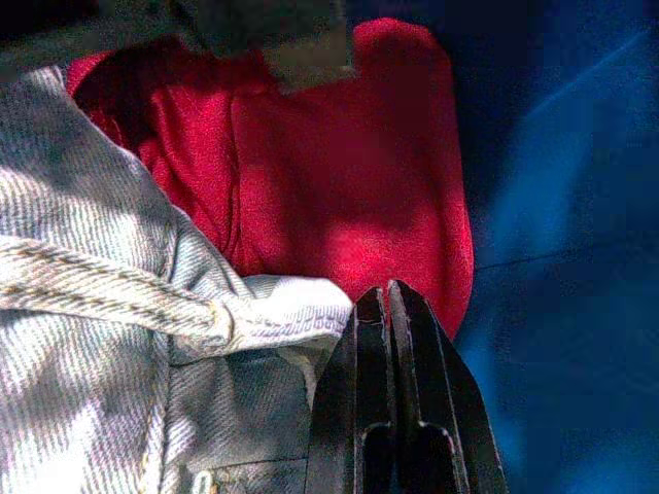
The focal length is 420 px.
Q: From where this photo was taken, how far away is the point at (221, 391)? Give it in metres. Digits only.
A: 0.112
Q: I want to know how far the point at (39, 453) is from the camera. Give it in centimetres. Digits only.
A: 7.1
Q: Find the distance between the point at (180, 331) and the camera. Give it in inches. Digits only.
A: 3.4
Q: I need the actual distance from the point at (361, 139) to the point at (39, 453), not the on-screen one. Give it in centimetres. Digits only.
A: 13.4
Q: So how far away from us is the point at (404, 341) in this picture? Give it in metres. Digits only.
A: 0.083
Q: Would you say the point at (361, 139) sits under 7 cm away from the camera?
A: no
